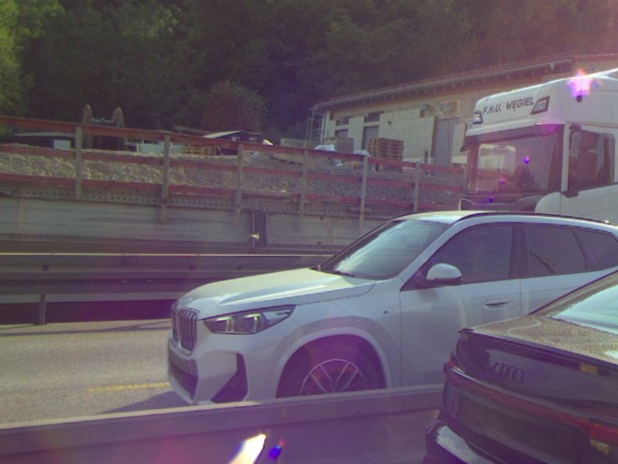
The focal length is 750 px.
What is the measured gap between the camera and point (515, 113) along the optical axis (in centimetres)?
1029

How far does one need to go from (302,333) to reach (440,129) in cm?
2587

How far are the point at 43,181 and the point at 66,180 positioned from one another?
45 centimetres

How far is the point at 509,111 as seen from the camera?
34.1 feet

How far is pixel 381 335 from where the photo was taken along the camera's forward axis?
5496 millimetres

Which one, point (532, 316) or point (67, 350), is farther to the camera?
point (67, 350)

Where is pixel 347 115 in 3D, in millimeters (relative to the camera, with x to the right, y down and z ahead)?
(2002, -5568, 37516)

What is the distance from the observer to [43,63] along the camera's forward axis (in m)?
83.9

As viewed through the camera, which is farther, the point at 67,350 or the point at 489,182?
the point at 489,182

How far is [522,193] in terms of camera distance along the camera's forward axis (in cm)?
975

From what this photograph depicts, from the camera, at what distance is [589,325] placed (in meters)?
2.78

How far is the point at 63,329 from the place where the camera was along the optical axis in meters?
10.2

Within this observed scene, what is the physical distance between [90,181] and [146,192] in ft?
3.77

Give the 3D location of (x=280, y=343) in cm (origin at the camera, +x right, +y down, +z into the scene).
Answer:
(-16, 71, 510)

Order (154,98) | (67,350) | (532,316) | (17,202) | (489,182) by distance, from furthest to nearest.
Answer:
(154,98) → (17,202) → (489,182) → (67,350) → (532,316)

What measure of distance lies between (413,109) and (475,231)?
26618 millimetres

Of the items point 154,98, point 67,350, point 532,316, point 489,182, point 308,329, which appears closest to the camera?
point 532,316

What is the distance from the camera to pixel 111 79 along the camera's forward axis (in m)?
78.7

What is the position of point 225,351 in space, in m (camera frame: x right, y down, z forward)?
(-0.56, 0.81, 5.50)

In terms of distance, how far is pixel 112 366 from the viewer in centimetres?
803

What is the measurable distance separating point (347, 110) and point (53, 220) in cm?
2324

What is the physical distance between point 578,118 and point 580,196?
3.34ft

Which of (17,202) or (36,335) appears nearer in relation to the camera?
(36,335)
